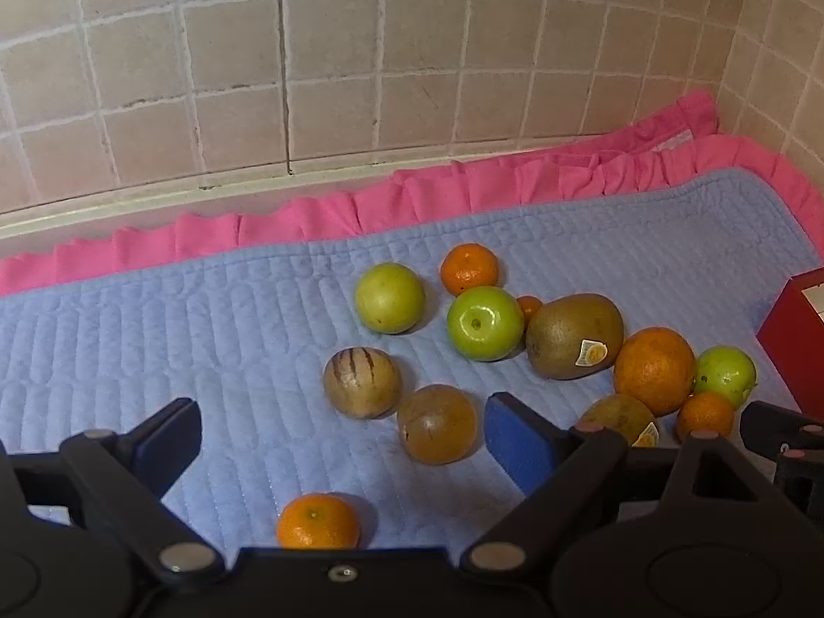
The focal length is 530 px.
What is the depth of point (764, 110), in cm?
43.9
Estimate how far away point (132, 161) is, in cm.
40.6
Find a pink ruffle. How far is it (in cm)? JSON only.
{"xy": [626, 161], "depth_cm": 47.7}
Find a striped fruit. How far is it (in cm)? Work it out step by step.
Pixel: (361, 379)
Edges: (323, 382), (401, 382)
Size in pixels = 401 - 323 = 78 px
Real size ≈ 4.3 cm
Depth = focal length * real size / size in pixels = 530 * 4.3 / 78 = 29.2 cm
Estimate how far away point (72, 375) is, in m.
0.31
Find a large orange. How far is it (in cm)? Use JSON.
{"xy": [654, 369], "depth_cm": 28.2}
